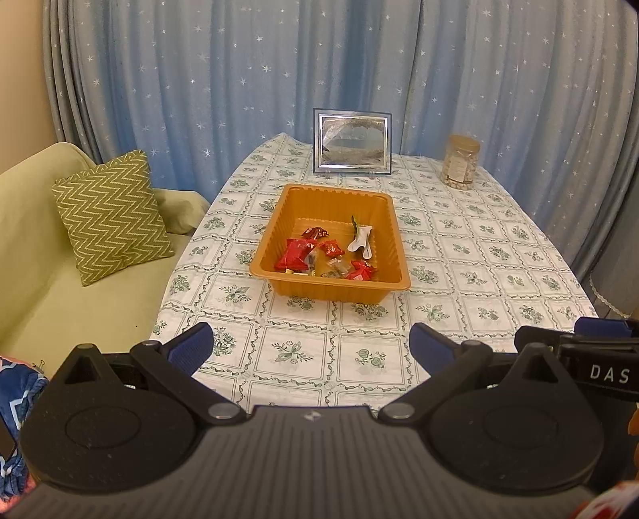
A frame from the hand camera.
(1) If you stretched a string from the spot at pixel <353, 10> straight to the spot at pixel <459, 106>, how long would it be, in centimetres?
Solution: I'd say 49.4 cm.
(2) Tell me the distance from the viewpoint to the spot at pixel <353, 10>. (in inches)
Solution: Depth: 28.4 in.
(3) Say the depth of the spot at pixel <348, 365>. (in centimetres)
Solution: Somewhere near 36.0 cm.
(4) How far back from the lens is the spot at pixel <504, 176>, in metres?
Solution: Maybe 1.067 m.
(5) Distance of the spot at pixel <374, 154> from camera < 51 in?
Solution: Yes
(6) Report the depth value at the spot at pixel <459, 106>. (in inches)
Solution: 34.6 in or so.
